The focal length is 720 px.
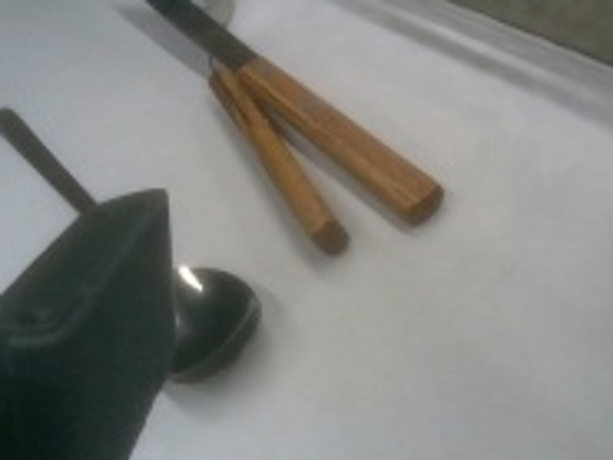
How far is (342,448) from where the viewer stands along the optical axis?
0.19 metres

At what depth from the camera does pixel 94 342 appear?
7.3 centimetres

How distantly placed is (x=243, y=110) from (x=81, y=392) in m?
0.20

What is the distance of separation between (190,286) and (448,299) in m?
0.08

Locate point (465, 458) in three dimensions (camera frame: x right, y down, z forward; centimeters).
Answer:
(4.1, 5.8, 18.5)

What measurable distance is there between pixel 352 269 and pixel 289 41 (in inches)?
4.83

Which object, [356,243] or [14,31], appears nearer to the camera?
[356,243]

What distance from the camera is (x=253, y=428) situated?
0.667 feet

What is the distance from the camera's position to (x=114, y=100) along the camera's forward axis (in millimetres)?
306

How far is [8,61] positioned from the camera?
1.119 feet

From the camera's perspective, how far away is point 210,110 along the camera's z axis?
0.945 feet

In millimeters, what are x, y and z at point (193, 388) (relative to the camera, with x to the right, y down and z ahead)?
(-33, 46, 215)

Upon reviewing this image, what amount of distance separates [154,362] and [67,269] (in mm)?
20

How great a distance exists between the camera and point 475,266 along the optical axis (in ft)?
0.71

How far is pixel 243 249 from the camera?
0.24 m

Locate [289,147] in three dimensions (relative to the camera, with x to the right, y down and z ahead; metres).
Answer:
(-0.006, -0.031, 0.263)

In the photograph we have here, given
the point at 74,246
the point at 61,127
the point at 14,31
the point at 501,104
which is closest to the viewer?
the point at 74,246

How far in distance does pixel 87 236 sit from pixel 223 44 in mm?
217

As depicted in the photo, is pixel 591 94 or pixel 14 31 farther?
pixel 14 31

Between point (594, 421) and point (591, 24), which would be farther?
point (591, 24)

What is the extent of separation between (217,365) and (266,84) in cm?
11.0

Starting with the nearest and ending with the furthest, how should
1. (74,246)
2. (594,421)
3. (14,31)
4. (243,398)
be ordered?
(74,246) < (594,421) < (243,398) < (14,31)

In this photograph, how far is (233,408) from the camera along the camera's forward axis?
0.21 metres
